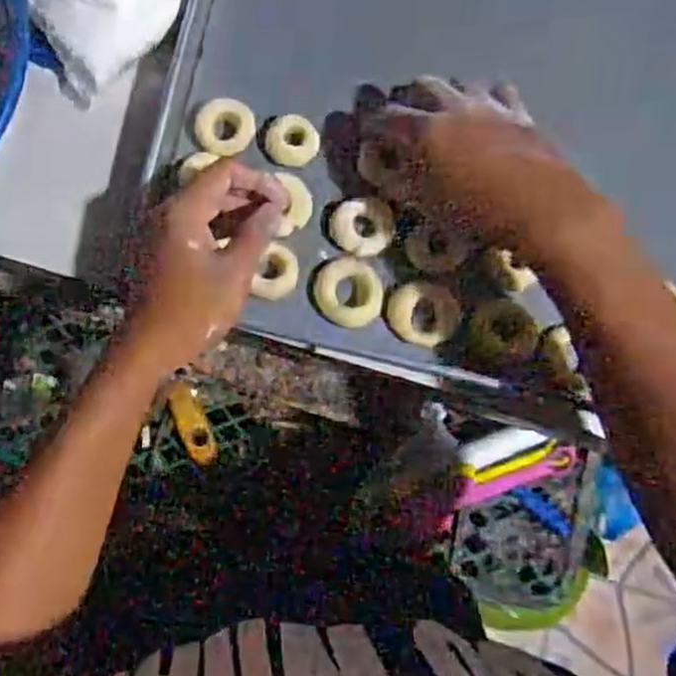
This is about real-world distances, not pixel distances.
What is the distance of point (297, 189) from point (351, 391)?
20.2 cm

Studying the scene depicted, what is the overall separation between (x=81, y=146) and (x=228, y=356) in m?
0.221

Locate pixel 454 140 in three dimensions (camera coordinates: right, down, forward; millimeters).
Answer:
(78, -137, 527)

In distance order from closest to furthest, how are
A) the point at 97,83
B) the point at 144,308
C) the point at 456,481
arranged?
the point at 144,308 < the point at 97,83 < the point at 456,481

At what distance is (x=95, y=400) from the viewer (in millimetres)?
429

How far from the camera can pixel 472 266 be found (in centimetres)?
54.7

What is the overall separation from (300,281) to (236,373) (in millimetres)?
151

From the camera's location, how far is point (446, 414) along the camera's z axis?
2.280ft

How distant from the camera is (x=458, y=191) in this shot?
1.753 feet

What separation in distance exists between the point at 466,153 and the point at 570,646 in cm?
117.5

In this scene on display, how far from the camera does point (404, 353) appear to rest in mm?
544

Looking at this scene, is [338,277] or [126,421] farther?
[338,277]

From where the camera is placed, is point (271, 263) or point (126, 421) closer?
point (126, 421)

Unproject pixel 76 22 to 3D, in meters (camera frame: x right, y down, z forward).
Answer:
(-0.186, -0.226, 0.493)

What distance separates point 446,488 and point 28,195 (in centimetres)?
44.0

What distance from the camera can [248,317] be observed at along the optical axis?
1.753ft

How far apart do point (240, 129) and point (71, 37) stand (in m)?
0.139

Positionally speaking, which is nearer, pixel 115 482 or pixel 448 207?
pixel 115 482

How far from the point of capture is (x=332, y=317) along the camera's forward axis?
53.9 cm

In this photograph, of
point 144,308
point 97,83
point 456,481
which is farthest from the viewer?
point 456,481

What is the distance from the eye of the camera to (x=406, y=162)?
542 mm

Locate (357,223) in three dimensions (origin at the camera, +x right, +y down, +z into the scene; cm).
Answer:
(1.2, -8.5, 54.8)

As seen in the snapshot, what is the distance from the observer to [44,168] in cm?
56.8
